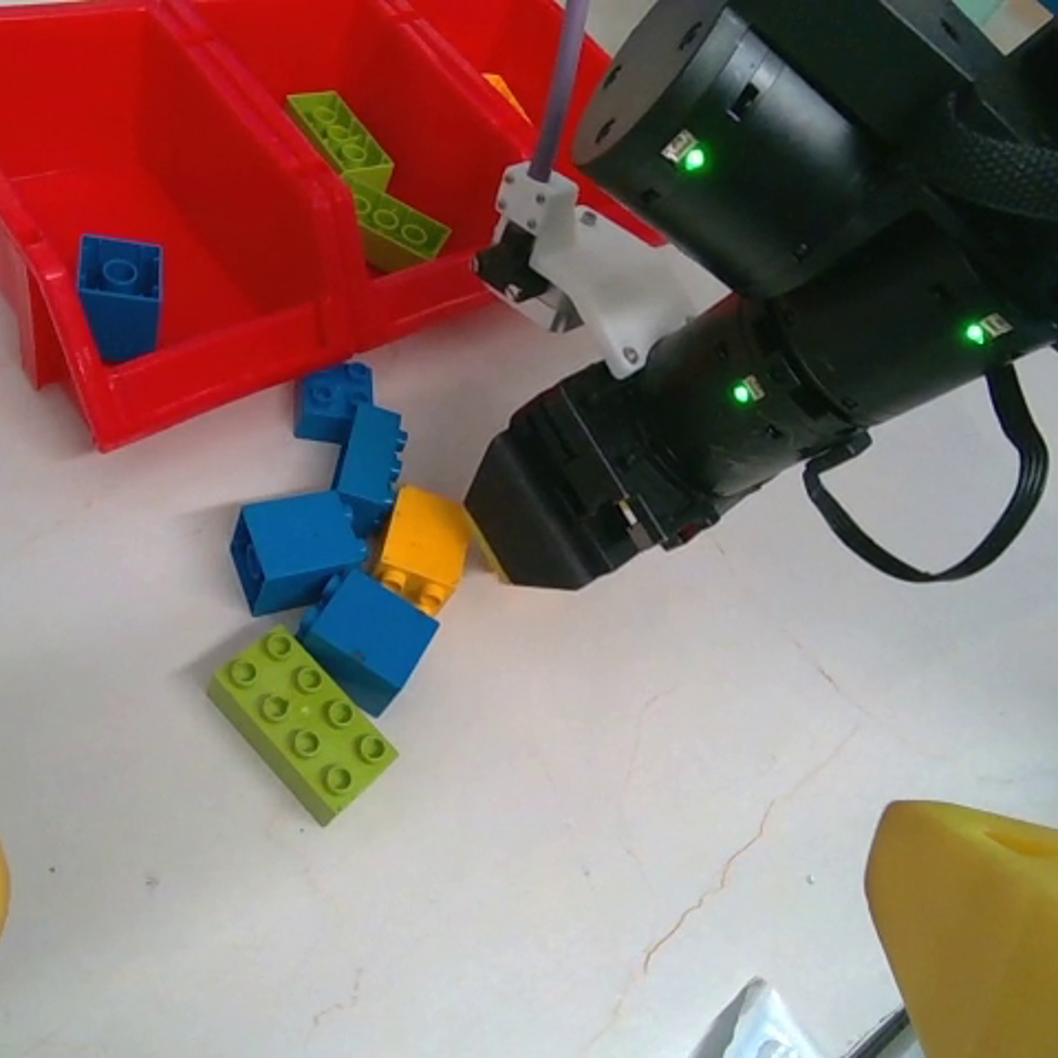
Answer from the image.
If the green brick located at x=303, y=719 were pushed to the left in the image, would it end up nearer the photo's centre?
No
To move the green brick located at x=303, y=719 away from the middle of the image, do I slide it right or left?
Left
